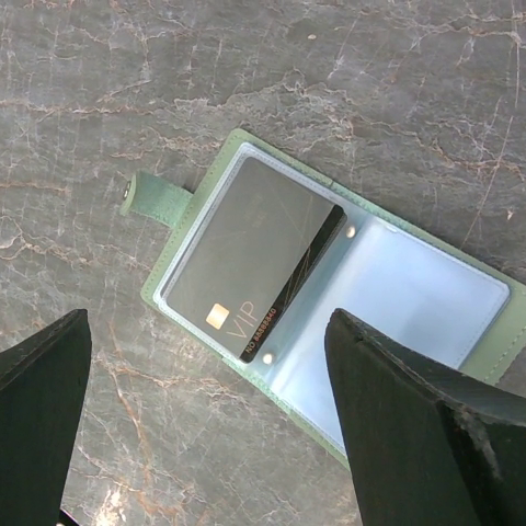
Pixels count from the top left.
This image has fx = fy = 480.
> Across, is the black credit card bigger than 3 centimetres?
Yes
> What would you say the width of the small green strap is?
2.0 centimetres
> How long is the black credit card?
8.4 centimetres
